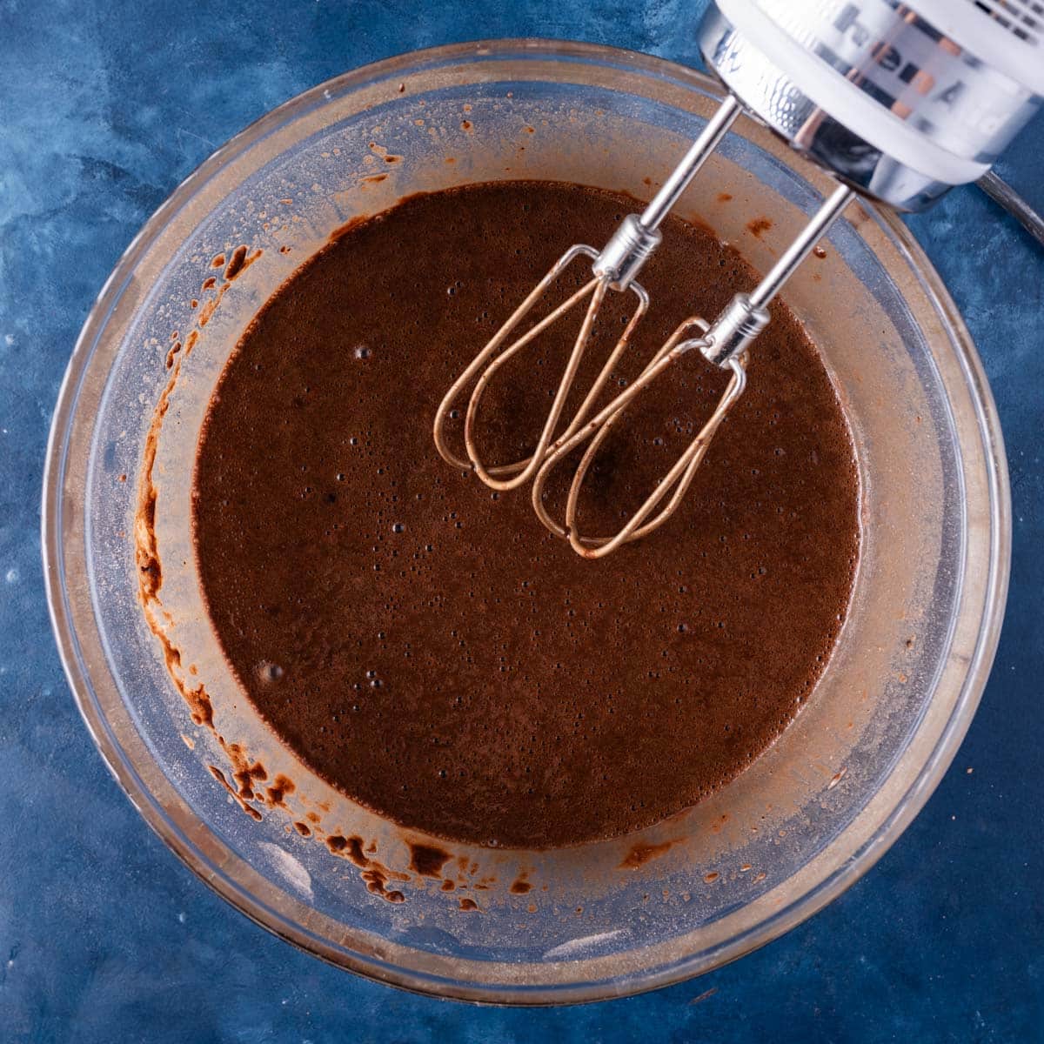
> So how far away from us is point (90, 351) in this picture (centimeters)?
41
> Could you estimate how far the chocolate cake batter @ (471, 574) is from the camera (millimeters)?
417
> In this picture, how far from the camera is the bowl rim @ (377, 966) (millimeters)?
421
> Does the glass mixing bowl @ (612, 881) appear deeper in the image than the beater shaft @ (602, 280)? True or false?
True.
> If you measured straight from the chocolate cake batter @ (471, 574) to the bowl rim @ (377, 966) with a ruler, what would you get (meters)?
0.12
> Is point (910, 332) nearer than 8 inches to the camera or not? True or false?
False.
